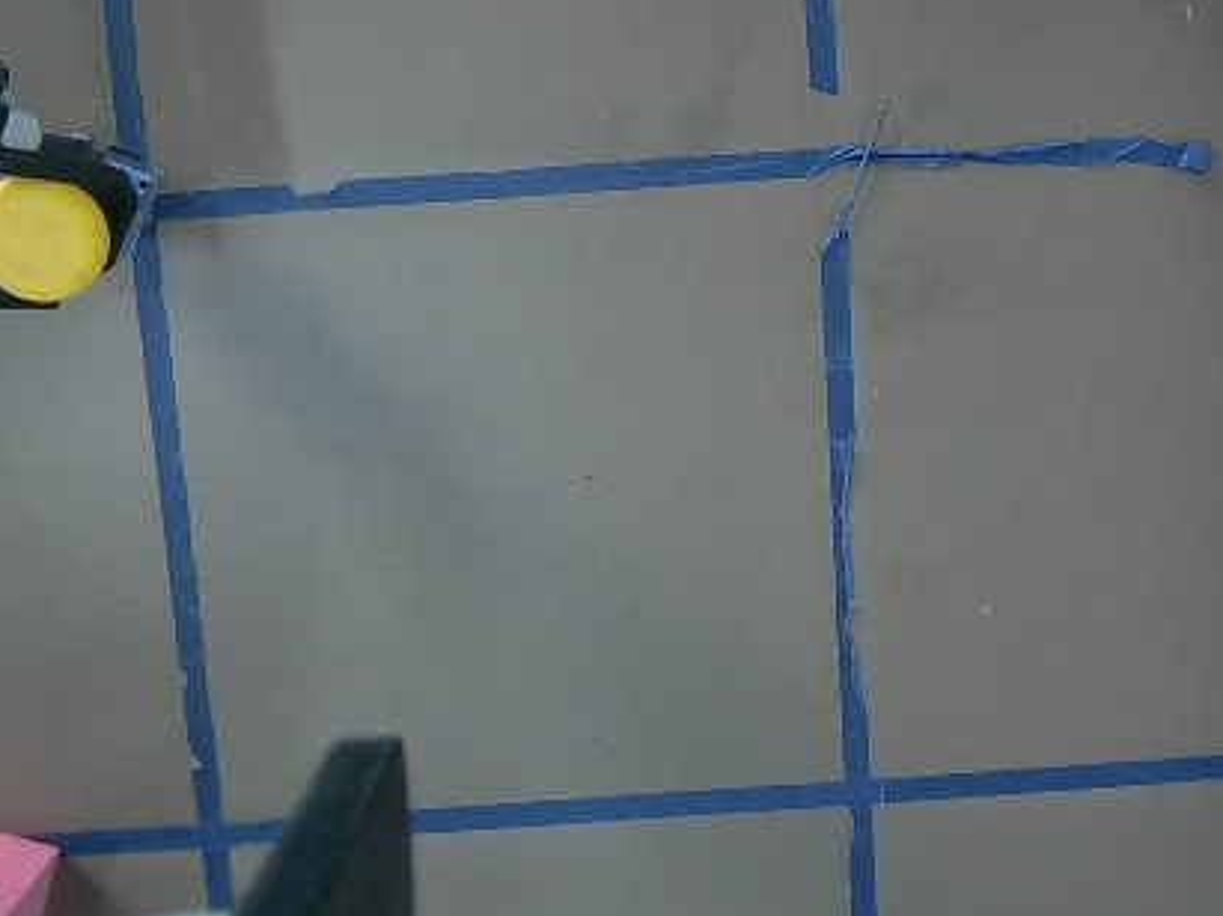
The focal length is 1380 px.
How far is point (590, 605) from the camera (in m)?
0.503
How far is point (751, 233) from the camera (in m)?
0.485
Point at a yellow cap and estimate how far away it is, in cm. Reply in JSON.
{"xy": [40, 233], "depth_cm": 40.8}
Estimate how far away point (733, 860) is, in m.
0.518
